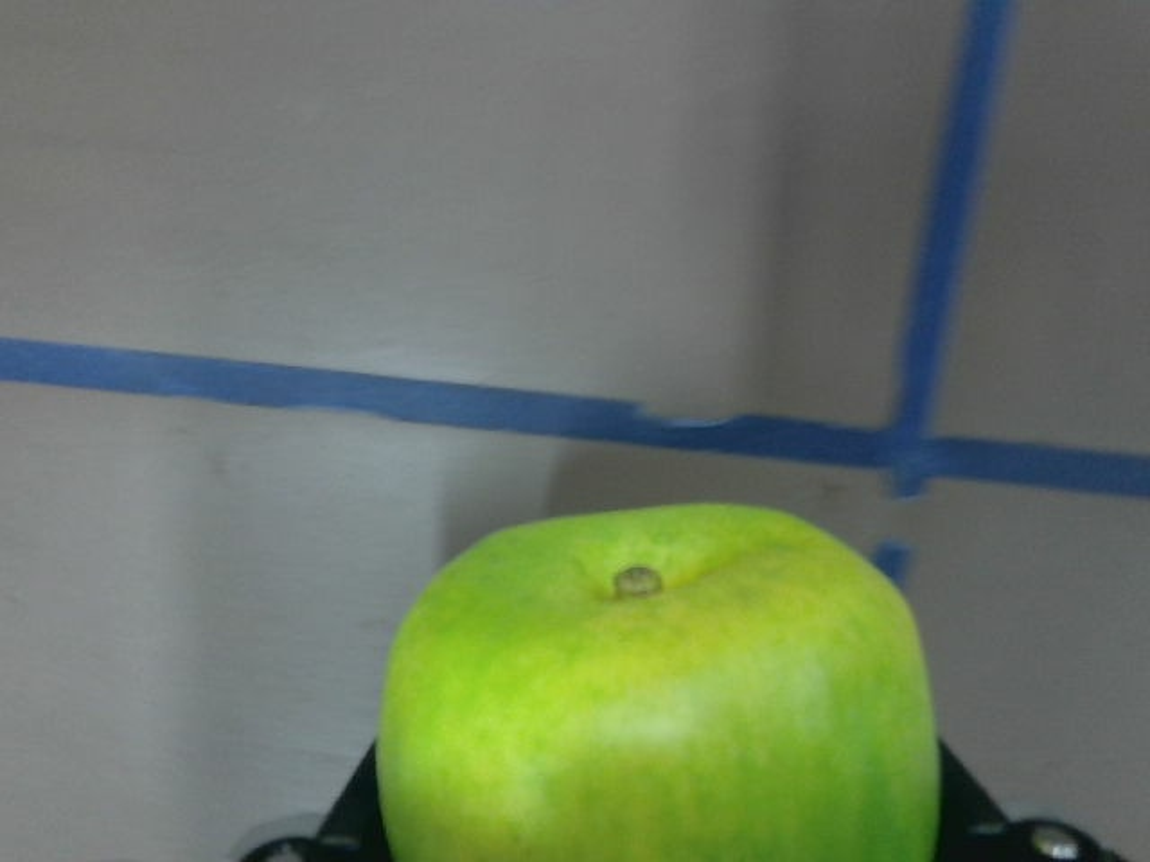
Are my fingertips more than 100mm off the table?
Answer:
No
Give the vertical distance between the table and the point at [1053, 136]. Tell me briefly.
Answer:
The point at [1053, 136] is 0mm above the table.
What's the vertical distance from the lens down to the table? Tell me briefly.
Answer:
The camera is 192mm above the table.
